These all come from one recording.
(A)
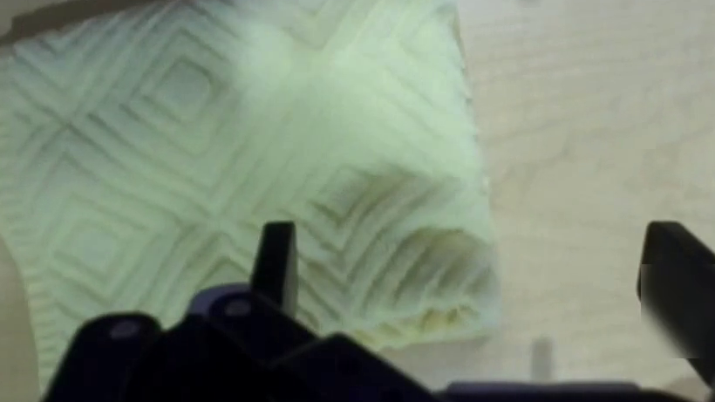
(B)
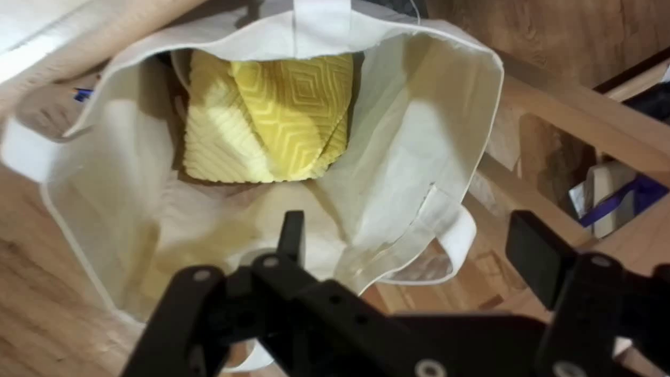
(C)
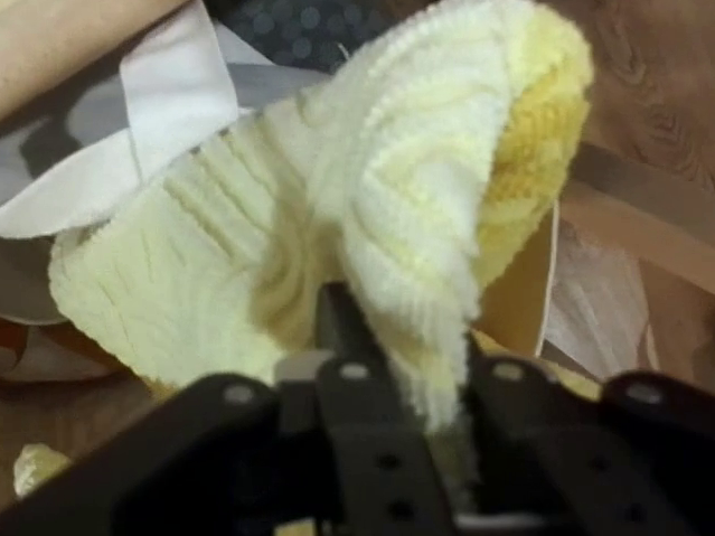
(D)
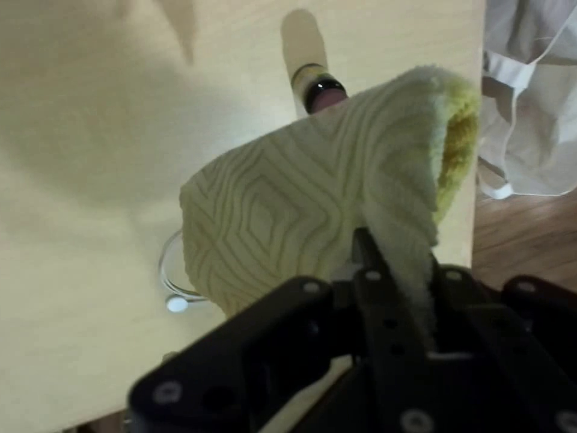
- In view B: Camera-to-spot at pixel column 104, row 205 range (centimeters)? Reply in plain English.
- 26.6 cm.
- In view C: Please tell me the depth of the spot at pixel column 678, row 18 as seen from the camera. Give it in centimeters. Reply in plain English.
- 119.5 cm or so.
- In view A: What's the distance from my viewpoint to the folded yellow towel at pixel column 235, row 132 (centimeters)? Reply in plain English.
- Roughly 26.1 cm.
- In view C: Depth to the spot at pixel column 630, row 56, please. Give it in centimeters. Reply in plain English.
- That's 118.8 cm.
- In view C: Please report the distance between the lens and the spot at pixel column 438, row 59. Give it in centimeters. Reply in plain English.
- It's about 15.7 cm away.
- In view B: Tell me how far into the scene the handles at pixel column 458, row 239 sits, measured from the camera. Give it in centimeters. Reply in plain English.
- Approximately 28.5 cm.
